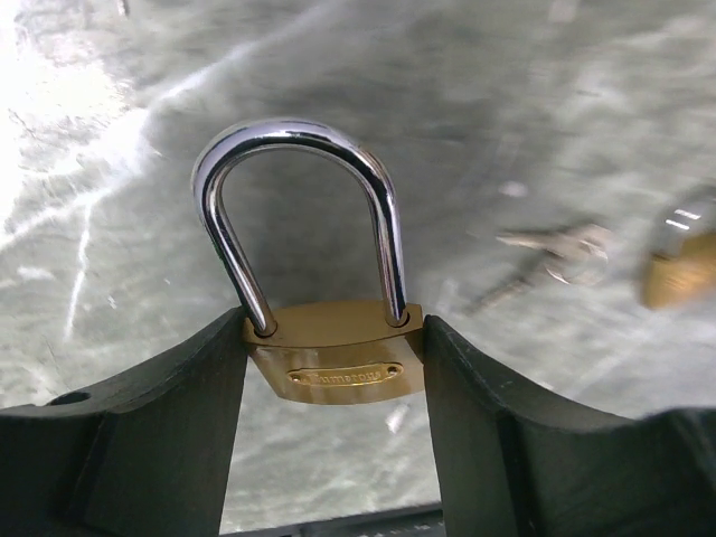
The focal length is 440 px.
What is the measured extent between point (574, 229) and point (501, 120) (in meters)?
0.063

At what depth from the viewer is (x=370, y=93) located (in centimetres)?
12.1

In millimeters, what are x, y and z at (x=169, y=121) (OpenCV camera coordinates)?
(-49, -39, 114)

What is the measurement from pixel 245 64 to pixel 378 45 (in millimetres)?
35

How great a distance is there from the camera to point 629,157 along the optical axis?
155 mm

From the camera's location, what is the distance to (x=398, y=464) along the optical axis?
10.56 inches

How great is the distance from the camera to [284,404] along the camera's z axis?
203 millimetres

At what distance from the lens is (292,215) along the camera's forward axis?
0.140 m

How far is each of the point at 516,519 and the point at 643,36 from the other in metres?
0.137

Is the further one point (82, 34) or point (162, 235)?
point (162, 235)

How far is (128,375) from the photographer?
0.295 ft

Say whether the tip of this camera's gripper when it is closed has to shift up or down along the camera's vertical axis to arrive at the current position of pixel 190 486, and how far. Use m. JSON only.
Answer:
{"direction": "down", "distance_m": 0.027}

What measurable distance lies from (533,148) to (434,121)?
1.48 inches

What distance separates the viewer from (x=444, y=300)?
182 mm

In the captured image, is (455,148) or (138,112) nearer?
(138,112)

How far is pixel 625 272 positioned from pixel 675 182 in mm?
45

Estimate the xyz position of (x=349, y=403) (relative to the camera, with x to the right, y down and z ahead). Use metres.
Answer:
(-0.002, 0.046, 0.153)

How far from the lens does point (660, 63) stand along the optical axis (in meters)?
0.134

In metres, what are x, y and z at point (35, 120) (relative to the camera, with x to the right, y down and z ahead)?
(-0.079, -0.037, 0.107)

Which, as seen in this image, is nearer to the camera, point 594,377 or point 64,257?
point 64,257

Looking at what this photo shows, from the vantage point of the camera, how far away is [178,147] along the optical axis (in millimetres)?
118

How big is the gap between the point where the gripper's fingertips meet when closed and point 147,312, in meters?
0.067

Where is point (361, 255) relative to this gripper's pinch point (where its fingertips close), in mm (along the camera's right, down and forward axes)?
(8, -23, 7)

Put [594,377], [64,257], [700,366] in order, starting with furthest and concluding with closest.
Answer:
1. [700,366]
2. [594,377]
3. [64,257]

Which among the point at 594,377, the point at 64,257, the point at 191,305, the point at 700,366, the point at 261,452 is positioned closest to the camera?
the point at 64,257

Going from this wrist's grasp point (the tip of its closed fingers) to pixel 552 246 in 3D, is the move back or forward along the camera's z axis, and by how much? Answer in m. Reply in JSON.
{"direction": "forward", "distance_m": 0.026}

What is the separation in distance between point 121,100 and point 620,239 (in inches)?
7.35
